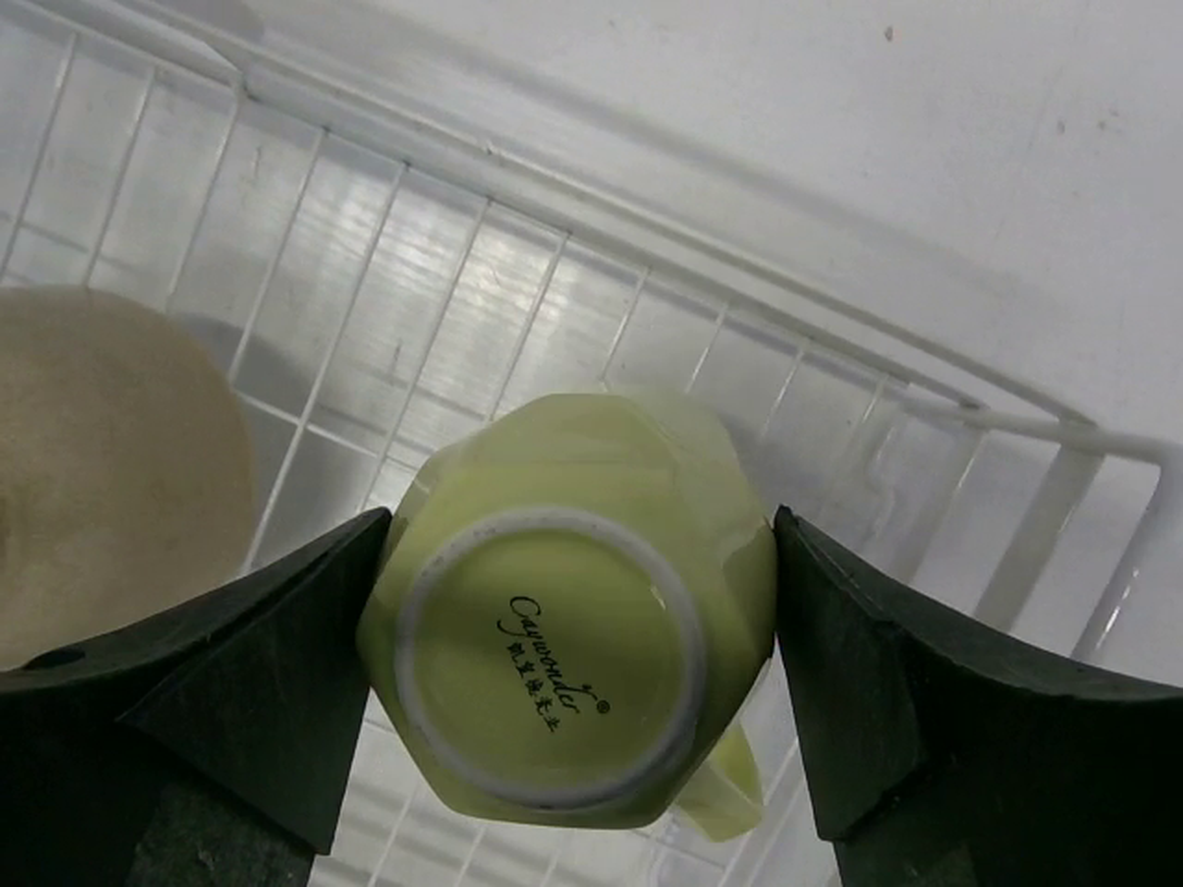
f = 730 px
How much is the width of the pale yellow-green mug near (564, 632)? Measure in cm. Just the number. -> 6.5
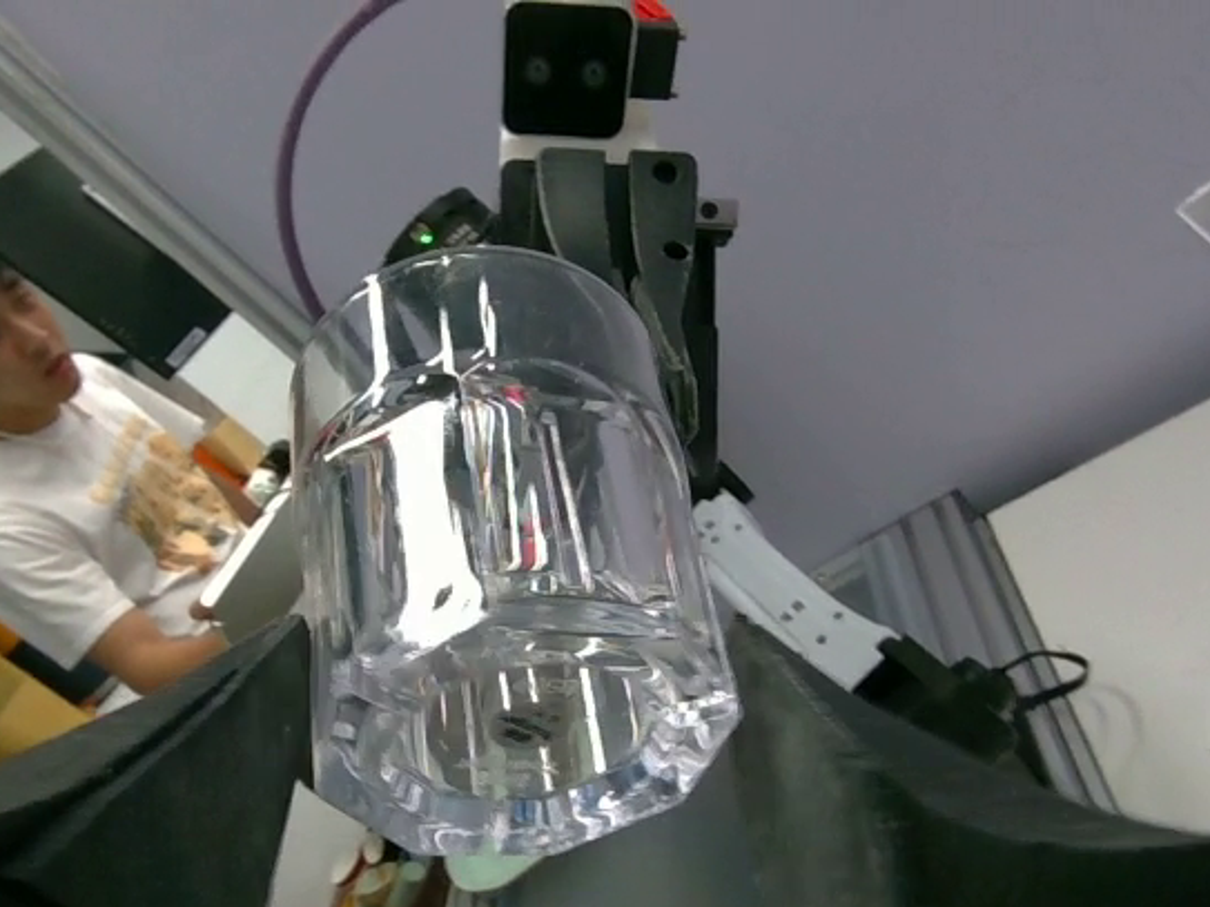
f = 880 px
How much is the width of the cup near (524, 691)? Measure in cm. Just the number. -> 6.3
